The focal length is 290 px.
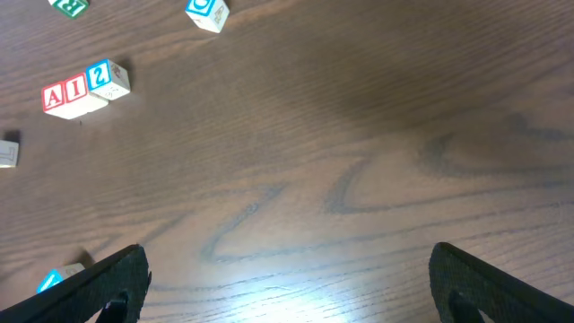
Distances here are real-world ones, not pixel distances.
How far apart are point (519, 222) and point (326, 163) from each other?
16.7 cm

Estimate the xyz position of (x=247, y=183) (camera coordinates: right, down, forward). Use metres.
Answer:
(-0.037, 0.023, 0.293)

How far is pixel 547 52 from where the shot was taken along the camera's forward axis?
251mm

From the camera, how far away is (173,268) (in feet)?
0.973

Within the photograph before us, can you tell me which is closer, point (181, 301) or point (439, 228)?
point (439, 228)

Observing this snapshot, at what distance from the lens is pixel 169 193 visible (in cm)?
31.0

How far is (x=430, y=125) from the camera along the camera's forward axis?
0.865ft

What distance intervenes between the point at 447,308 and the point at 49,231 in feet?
1.340

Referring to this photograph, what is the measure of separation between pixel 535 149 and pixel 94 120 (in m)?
0.451

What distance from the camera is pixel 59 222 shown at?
334 mm

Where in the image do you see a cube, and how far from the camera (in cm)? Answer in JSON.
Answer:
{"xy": [54, 97], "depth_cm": 31.9}

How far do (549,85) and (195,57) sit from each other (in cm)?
34.1

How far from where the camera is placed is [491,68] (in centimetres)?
25.9

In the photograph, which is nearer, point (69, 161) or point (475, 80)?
point (475, 80)

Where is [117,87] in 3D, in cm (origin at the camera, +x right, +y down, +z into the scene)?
(-18.6, -8.1, 32.0)

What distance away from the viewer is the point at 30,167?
354 millimetres

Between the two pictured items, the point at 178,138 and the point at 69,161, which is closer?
the point at 178,138

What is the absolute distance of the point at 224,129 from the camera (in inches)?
12.07
